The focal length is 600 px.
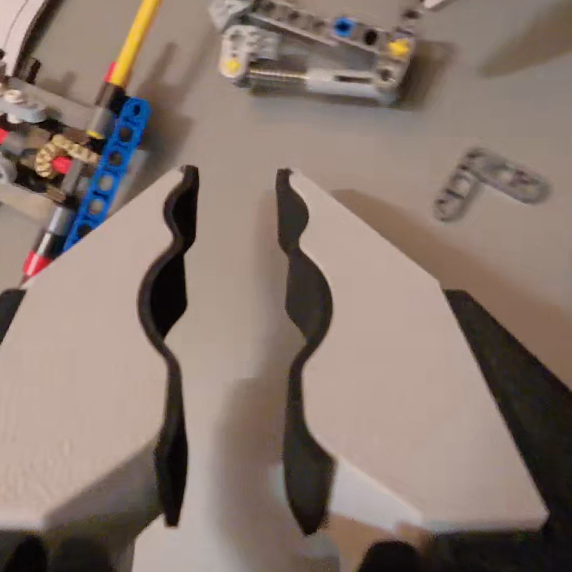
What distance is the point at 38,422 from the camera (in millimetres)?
73

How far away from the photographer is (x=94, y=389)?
0.08 m

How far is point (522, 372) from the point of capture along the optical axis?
0.09m

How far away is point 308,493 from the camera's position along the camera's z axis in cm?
8.0

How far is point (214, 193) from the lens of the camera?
18.8 cm

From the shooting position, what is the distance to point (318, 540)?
0.16m
